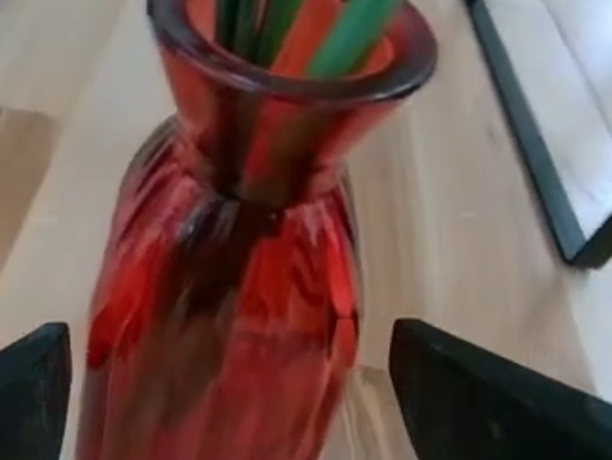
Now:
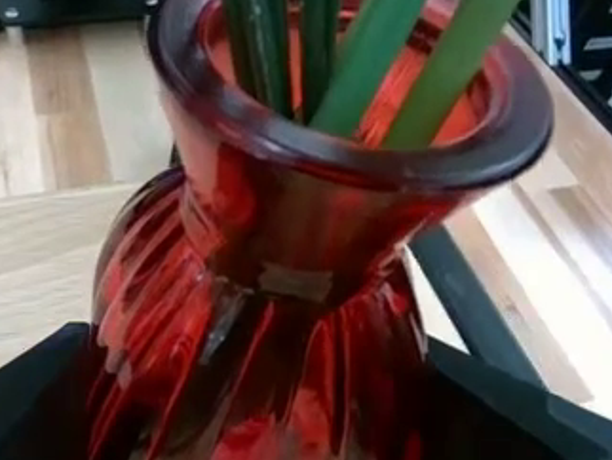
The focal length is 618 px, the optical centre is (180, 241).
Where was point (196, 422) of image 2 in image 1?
moved
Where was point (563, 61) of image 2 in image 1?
out of view
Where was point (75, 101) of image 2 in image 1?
out of view
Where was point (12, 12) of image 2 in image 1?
out of view
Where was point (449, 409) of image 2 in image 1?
on the gripper
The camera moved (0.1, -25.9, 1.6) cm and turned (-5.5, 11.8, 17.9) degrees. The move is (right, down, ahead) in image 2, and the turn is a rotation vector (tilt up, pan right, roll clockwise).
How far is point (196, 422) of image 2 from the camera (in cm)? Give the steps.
In image 1: it moved, so can't triangulate
Estimated depth ≈ 7.6 cm
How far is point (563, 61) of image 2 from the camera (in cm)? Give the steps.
In image 1: out of view, so can't triangulate
Estimated depth ≈ 49.8 cm
